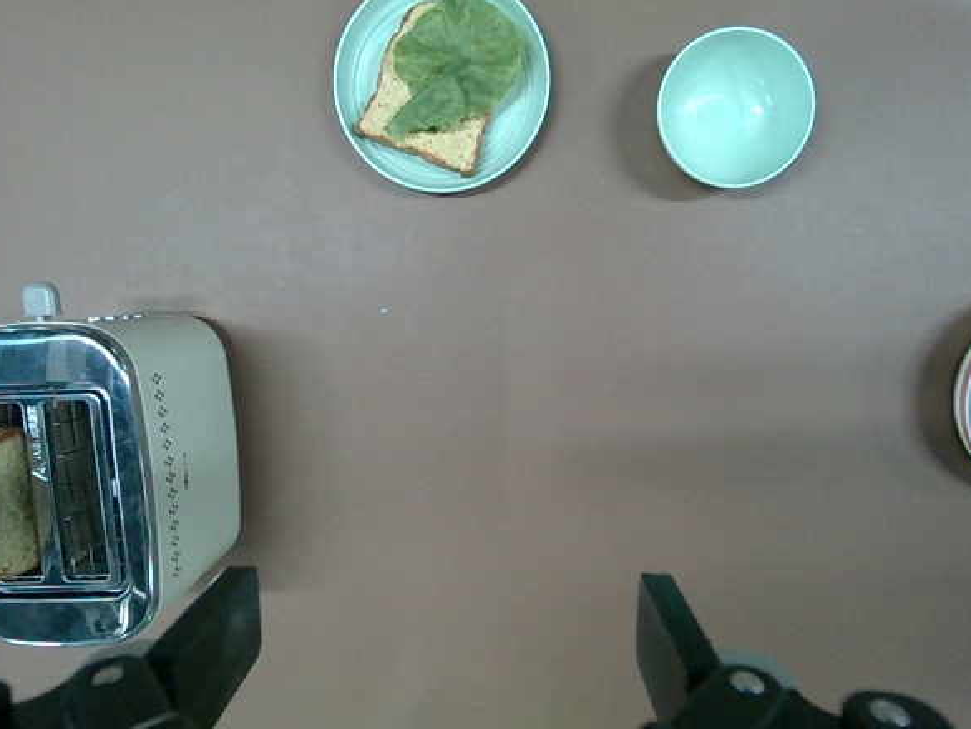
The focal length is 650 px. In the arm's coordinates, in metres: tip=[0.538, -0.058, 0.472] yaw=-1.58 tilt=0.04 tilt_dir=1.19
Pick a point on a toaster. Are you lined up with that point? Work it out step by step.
Toaster: at (121, 399)
Where the gripper would land: (496, 390)
Error right in the image ≈ -0.271 m
Error up in the image ≈ 0.020 m
Image right, in the arm's axes = (cos(yaw), sin(yaw)) = (cos(-1.58), sin(-1.58)) = (-0.009, -1.000)
Image up, in the arm's axes = (-sin(yaw), cos(yaw)) = (1.000, -0.009)
Move = error right * image right + error up * image up = -0.271 * (-0.009, -1.000) + 0.020 * (1.000, -0.009) = (0.022, 0.271) m
New position = tip + move = (0.538, -0.058) + (0.022, 0.271) = (0.560, 0.213) m
Length of the move = sqrt(0.022^2 + 0.271^2) = 0.272 m
Lined up (within 0.02 m)? 0.272 >= 0.02, so no
